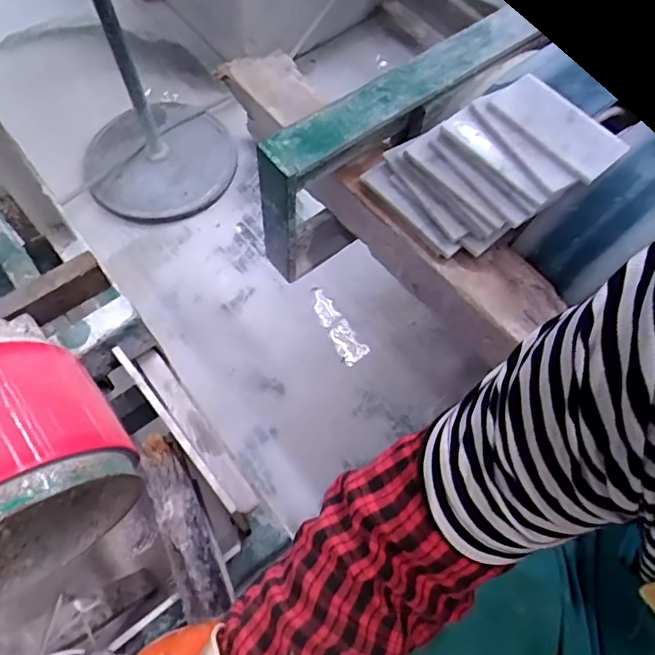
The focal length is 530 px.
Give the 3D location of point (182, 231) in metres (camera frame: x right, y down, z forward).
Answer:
(-0.380, -0.253, 1.403)

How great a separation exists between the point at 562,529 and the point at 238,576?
773 mm

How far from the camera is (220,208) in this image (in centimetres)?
144.7

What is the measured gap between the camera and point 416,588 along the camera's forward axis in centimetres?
31.0

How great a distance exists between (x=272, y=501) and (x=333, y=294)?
0.517m

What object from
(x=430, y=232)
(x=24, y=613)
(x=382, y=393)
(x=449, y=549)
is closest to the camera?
(x=449, y=549)

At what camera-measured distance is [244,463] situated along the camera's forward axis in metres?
1.176

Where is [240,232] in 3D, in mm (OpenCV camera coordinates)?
(-231, -252, 1416)

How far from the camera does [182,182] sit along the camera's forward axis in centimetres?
144.8

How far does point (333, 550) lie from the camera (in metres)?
0.313

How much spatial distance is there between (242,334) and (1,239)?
552 mm

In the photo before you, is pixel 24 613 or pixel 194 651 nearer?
pixel 194 651

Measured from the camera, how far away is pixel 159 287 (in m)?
1.326

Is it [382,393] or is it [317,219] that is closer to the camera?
[317,219]

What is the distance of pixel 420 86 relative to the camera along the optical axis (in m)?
0.671

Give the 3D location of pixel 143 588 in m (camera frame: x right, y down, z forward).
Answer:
(-0.346, 0.490, 1.002)

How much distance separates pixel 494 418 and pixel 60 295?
77.9 cm

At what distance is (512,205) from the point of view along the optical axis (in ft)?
1.936

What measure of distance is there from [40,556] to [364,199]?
59.2 centimetres

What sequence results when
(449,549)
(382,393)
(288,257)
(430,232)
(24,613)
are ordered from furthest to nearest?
(382,393), (24,613), (288,257), (430,232), (449,549)

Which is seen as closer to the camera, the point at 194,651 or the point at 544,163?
the point at 544,163

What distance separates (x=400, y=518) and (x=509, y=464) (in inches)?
2.95

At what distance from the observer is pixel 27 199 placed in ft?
2.793
